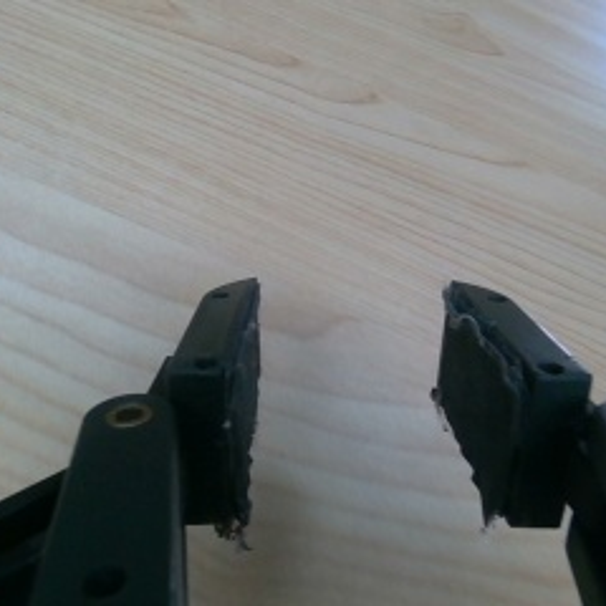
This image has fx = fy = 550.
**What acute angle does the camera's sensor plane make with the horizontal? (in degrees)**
30°

